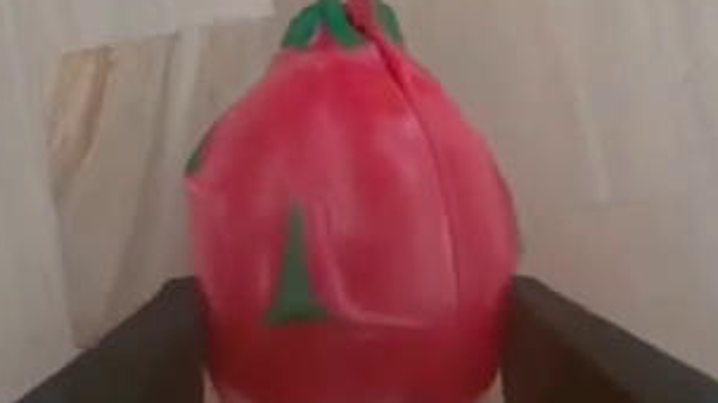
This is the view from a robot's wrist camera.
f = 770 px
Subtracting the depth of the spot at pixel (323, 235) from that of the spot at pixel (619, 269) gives 0.045 m.
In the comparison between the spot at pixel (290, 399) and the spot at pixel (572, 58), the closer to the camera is the spot at pixel (290, 399).
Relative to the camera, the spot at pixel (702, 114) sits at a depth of 0.144 m.
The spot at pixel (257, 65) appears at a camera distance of 0.140 m.
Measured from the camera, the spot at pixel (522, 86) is 0.142 m away.
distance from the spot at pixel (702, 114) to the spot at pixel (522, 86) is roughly 0.032 m
